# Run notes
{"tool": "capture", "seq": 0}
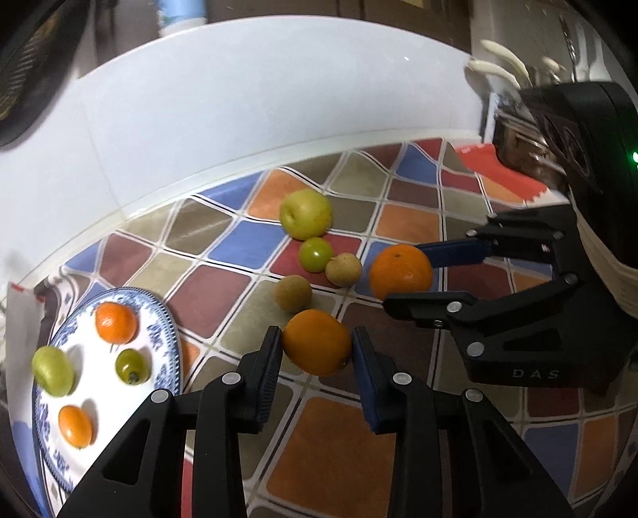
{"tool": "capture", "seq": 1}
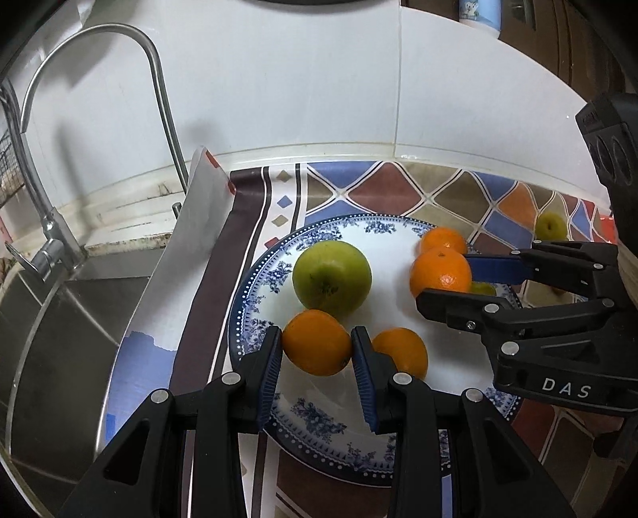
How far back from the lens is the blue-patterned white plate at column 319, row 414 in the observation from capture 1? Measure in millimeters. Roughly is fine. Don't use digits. one hundred fourteen millimetres
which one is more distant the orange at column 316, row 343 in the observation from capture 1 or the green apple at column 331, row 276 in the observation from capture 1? the green apple
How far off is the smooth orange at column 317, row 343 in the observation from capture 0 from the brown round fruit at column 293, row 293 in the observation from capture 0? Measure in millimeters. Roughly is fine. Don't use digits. sixty-nine millimetres
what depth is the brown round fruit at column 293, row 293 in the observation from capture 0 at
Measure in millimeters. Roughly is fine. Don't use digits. one hundred seventy millimetres
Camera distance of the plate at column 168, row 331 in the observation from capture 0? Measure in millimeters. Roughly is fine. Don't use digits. one hundred fifty-nine millimetres
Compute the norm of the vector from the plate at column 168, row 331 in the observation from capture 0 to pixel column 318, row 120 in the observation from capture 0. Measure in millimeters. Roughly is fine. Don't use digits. three hundred one millimetres
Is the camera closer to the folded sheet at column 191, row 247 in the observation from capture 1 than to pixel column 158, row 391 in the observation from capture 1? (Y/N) N
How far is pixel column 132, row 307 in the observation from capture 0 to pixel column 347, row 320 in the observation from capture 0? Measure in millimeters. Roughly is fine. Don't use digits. one hundred ninety-two millimetres
